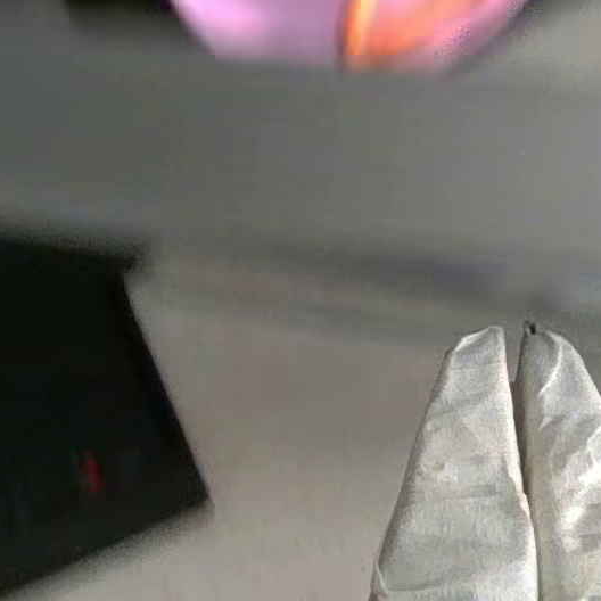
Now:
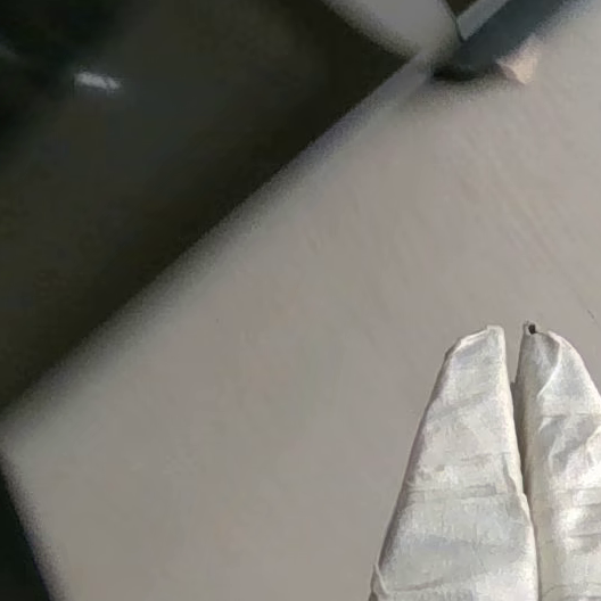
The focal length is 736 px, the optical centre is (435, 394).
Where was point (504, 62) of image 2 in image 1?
out of view
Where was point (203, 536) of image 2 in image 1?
[391, 384]
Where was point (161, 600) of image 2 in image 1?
[324, 450]
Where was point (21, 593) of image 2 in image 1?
[115, 426]
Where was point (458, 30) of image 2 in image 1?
out of view
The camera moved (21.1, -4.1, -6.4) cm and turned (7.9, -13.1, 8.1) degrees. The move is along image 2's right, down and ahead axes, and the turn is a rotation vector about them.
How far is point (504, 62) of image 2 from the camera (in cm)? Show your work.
Match in image 1: out of view, so can't triangulate
Depth by eye: about 39.4 cm
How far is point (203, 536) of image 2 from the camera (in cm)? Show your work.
Match in image 1: (391, 384)
Lens distortion: small
Corrected for the turn = (391, 384) rotated by (-7.9, 13.1, -8.1) degrees = (567, 481)
Disparity in x = 567 - 203 = 364 px
Pixels from centre = 567 - 435 = 132 px
Depth = (focal length * move right - pixels from centre * move ahead) / disparity = (736 * 21.1 - 132 * (-6.4)) / 364 = (15529.6 - (-844.8)) / 364 = 16374.4 / 364 = 45.0 cm
